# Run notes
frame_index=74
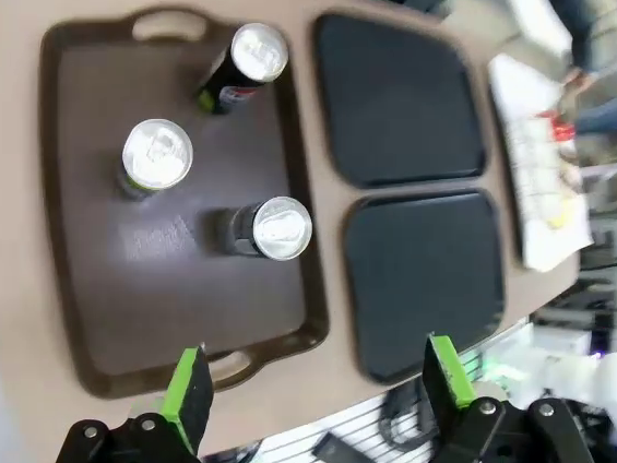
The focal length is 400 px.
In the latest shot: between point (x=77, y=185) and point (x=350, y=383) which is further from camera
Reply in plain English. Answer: Point (x=350, y=383) is the more distant one.
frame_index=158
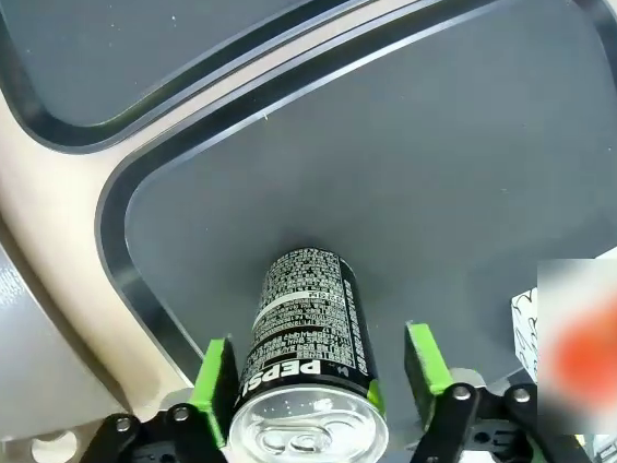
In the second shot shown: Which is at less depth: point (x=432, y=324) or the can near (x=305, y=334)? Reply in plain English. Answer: The can near (x=305, y=334) sits closer.
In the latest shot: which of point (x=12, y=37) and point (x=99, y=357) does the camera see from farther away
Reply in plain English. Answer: Point (x=99, y=357), it's more distant.
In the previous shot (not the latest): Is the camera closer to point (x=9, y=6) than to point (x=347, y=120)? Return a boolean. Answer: true
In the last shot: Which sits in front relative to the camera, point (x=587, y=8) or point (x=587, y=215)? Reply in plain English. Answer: point (x=587, y=8)
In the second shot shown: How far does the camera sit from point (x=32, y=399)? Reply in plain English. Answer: Point (x=32, y=399) sits about 26.3cm away.
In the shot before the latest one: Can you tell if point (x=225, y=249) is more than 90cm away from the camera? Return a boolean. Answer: false
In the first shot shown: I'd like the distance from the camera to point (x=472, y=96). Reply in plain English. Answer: That's 65.9cm.
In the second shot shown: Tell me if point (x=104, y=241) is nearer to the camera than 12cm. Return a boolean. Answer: false
